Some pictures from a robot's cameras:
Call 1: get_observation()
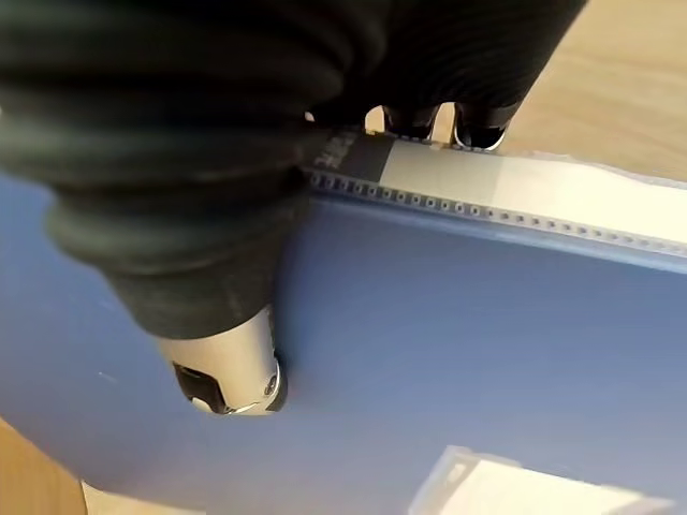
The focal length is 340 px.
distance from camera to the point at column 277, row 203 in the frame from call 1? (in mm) 66 mm.
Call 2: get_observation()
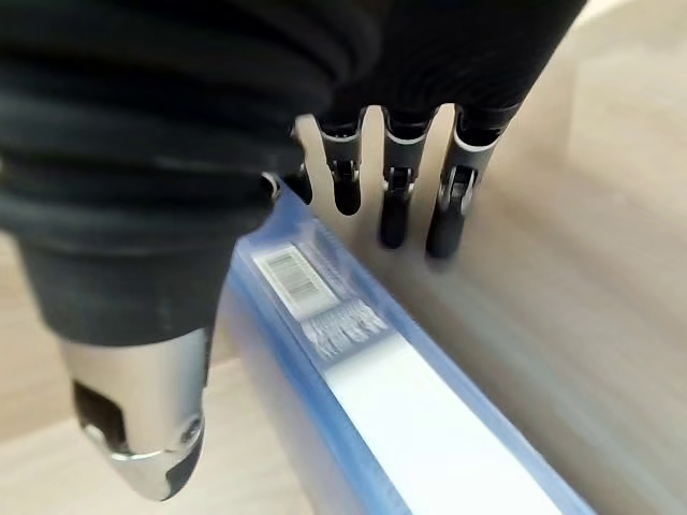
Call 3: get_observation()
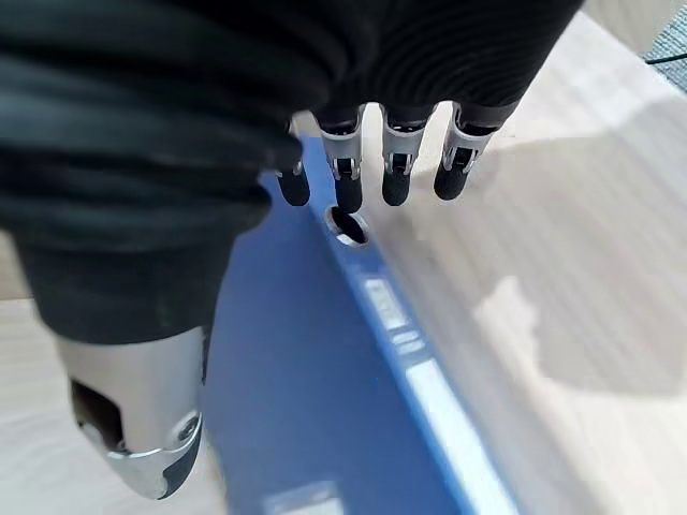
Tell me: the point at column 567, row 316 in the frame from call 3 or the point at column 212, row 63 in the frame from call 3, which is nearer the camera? The point at column 212, row 63 in the frame from call 3.
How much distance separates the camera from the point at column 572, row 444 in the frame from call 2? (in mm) 131 mm.
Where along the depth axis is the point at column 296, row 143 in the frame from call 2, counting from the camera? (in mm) 61 mm.
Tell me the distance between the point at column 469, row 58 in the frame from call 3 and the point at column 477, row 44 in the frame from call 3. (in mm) 4 mm.
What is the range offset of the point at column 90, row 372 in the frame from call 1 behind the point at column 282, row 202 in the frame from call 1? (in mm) 84 mm.
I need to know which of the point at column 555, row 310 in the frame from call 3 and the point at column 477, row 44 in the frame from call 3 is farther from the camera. The point at column 555, row 310 in the frame from call 3.
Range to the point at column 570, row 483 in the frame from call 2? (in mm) 126 mm.
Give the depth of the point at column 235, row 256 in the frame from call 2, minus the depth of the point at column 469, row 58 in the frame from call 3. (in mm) 41 mm.
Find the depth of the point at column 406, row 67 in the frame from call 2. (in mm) 73 mm.
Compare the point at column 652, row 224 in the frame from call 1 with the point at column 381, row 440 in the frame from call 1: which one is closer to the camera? The point at column 652, row 224 in the frame from call 1.
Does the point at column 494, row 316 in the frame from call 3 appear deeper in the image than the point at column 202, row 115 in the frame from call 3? Yes.
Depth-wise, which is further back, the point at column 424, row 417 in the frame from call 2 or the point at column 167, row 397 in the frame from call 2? The point at column 424, row 417 in the frame from call 2.
